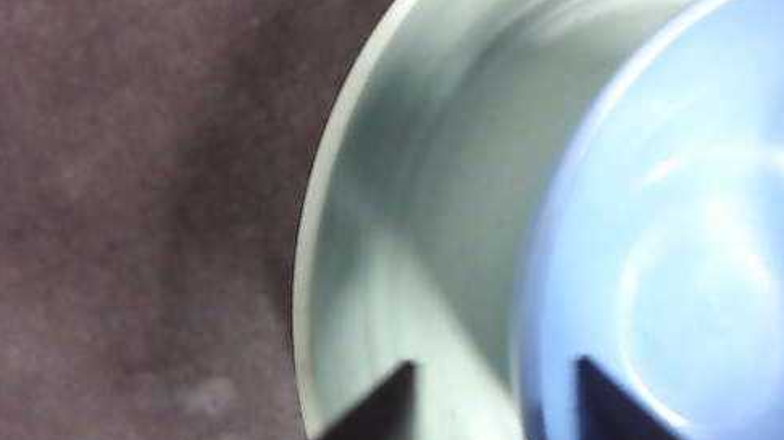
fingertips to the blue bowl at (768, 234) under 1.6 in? No
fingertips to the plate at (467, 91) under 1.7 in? No
